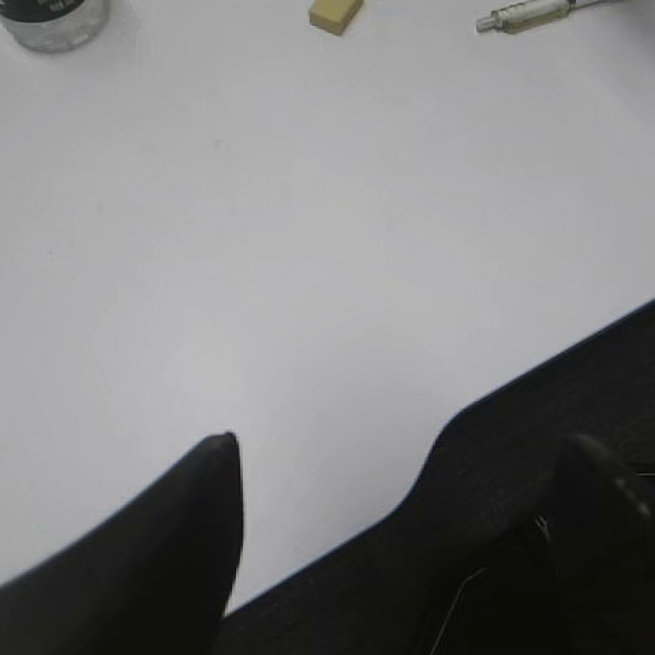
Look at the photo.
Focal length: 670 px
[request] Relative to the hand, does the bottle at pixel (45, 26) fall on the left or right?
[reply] Left.
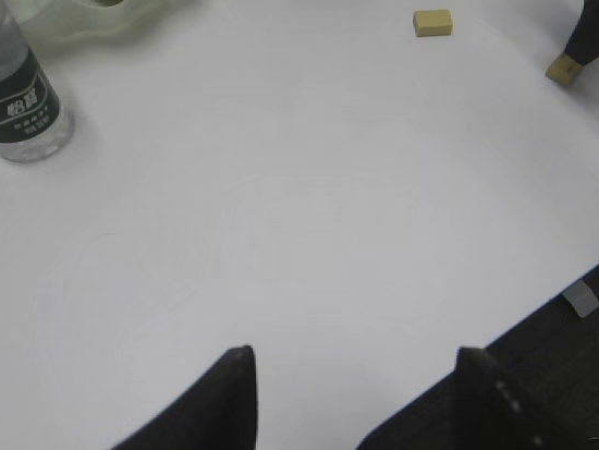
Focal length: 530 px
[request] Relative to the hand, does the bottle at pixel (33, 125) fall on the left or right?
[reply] Left.
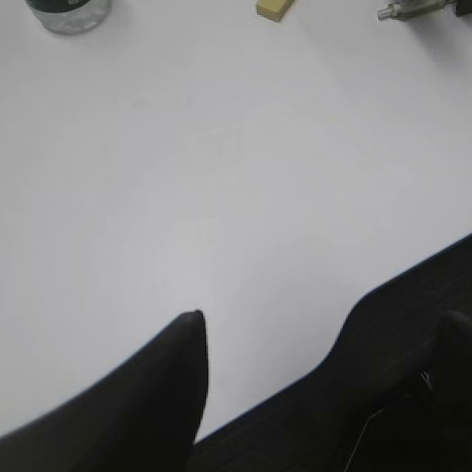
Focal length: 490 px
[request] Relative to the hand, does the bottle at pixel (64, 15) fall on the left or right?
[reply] Left.
